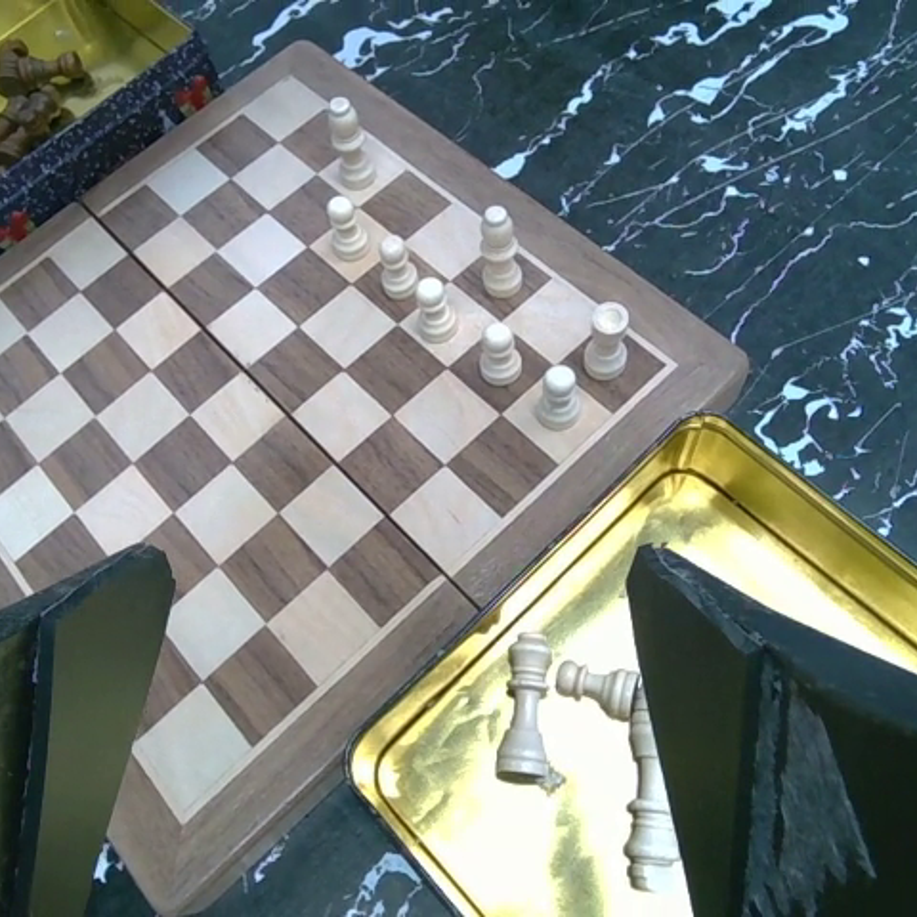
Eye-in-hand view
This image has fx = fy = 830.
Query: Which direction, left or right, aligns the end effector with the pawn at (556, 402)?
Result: right
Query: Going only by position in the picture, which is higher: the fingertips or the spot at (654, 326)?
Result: the spot at (654, 326)
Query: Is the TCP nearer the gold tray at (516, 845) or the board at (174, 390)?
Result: the gold tray
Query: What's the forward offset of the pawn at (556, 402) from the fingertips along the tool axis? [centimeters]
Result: 12.8 centimetres
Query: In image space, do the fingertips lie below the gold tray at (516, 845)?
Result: no
